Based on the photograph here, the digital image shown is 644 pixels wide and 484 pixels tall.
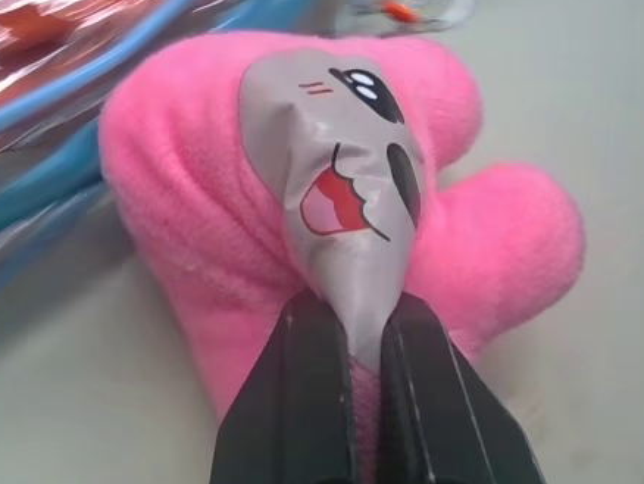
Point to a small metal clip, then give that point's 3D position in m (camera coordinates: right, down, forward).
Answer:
[415, 9], at (0.030, -0.076, 0.192)

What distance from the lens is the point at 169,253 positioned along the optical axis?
0.357ft

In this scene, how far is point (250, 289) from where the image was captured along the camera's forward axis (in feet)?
0.335

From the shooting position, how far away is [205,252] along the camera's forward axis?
0.103 m

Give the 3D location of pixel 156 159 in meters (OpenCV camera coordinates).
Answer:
(-0.030, -0.015, 0.104)

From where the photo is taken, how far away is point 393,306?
0.080m

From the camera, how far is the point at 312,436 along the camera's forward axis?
2.38 inches

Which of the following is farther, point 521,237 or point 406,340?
point 521,237

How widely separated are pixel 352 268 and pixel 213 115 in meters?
0.042

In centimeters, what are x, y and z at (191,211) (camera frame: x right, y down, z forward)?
(-2.3, -0.5, 10.2)

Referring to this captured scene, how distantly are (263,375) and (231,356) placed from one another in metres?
0.040

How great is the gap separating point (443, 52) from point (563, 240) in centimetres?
5.0

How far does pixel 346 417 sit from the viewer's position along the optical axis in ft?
0.206

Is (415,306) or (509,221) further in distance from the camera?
(509,221)

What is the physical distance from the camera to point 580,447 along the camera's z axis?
11.9cm

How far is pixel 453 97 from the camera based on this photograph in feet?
0.417
